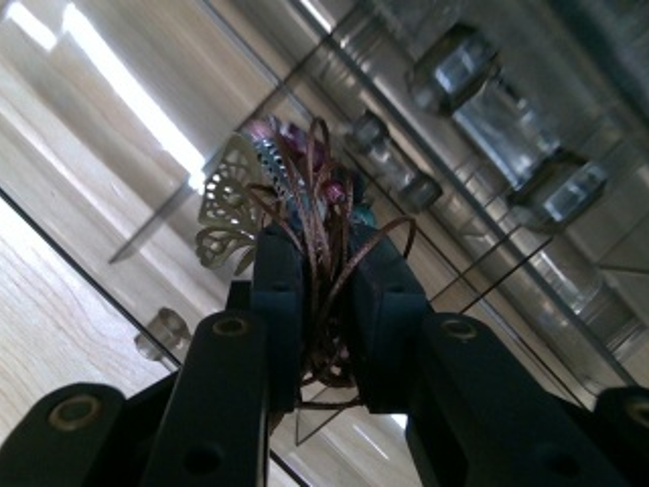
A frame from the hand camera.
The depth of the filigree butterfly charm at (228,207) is 0.151 m.
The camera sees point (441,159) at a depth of 0.161 m.
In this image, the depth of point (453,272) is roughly 0.166 m.
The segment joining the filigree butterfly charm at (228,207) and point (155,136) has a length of 0.036 m.
